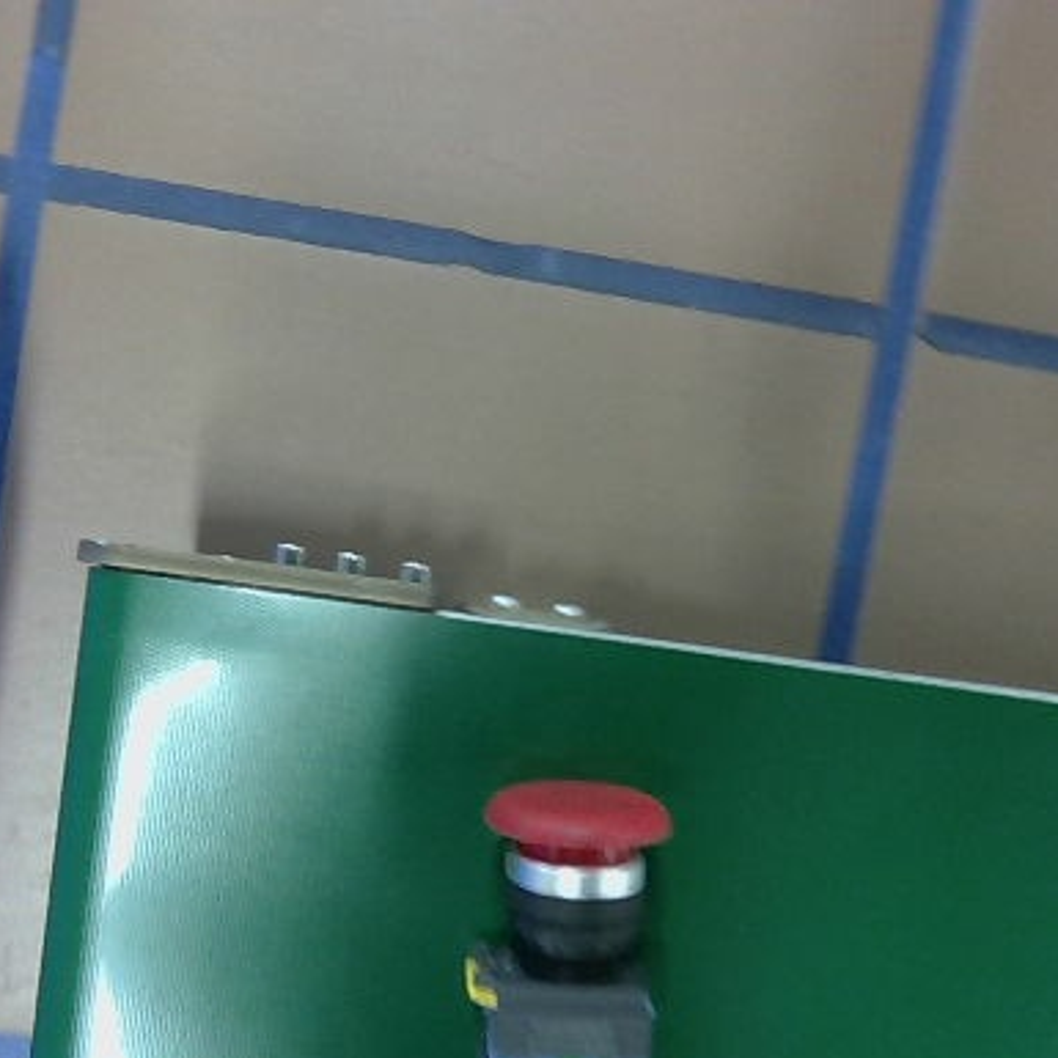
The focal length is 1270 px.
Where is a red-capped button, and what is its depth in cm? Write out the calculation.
Pixel: (570, 823)
Edge pixels: (487, 823), (671, 823)
Size in the image = 671 - 487 = 184 px
Physical size: about 4.1 cm
Depth = focal length * physical size / size in the image = 1270 * 4.1 / 184 = 28.3 cm
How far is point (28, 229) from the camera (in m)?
0.34
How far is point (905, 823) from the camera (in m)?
0.29
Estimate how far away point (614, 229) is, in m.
0.35
